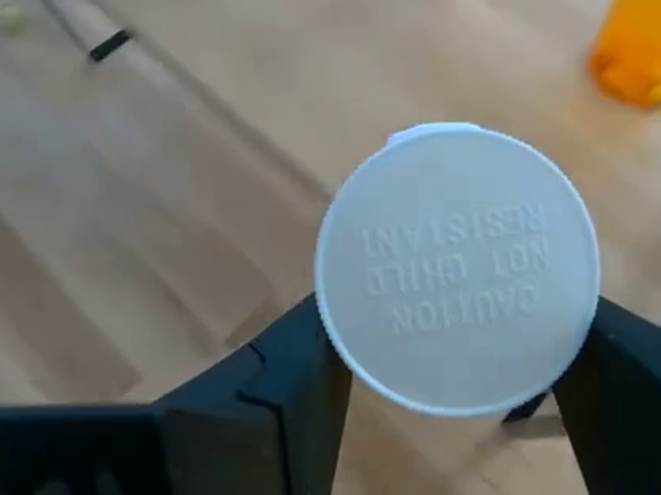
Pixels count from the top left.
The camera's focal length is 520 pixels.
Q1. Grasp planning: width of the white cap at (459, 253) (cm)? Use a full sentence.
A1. The span of the white cap at (459, 253) from edge to edge is 4.4 centimetres.

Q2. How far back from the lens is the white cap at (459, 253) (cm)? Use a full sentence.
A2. The white cap at (459, 253) lies at roughly 7.9 centimetres from the camera.

